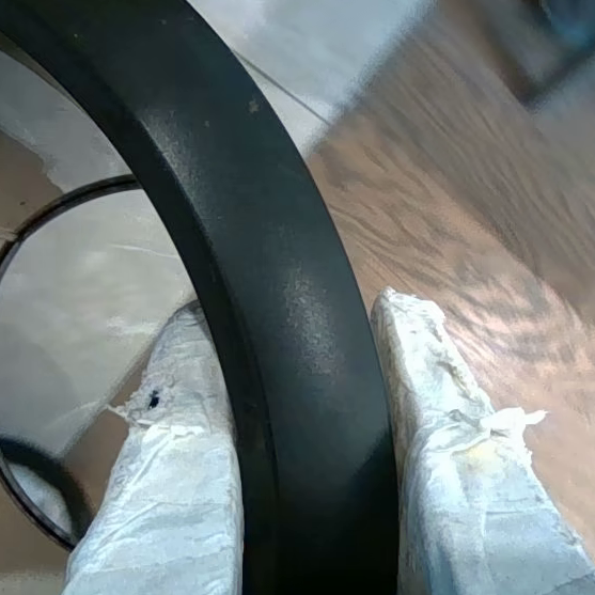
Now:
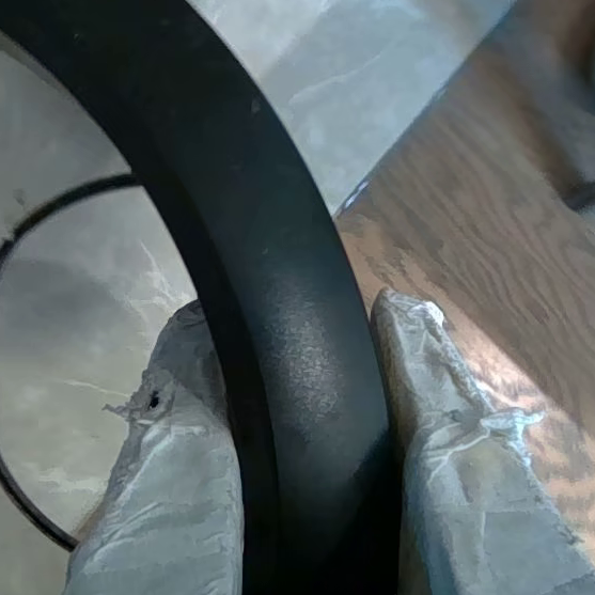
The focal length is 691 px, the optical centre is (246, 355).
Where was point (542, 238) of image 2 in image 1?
[502, 131]
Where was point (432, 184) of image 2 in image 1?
[413, 89]
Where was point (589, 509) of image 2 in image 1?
[549, 342]
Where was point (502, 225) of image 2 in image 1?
[470, 122]
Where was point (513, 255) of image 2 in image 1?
[480, 145]
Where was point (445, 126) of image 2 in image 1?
[422, 43]
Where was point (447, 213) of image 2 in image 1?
[426, 112]
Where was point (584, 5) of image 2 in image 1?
out of view
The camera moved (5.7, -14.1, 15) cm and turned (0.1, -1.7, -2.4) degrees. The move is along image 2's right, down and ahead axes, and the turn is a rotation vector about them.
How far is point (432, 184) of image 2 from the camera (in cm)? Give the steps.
Same point in image 1: (413, 89)
Lens distortion: small
With the camera's turn undone = (413, 89) rotated by (-0.1, 1.7, 2.4) degrees = (446, 96)
Disparity in y = 96 - 184 = -88 px
Pixels from centre = 96 - 355 = -259 px
Depth = (focal length · move down - pixels from centre · move ahead) / disparity = (691 · (-14.1) - (-259) · 15) / (-88) = (-9743.1 - (-3885)) / (-88) = -5858.1 / (-88) = 66.6 cm
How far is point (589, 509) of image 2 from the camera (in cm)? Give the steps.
Same point in image 1: (549, 342)
Lens distortion: small
With the camera's turn undone = (549, 342) rotated by (-0.1, 1.7, 2.4) degrees = (574, 356)
Disparity in y = 356 - 509 = -153 px
Pixels from centre = 356 - 355 = 1 px
Depth = (focal length · move down - pixels from centre · move ahead) / disparity = (691 · (-14.1) - 1 · 15) / (-153) = (-9743.1 - 15) / (-153) = -9758.1 / (-153) = 63.8 cm
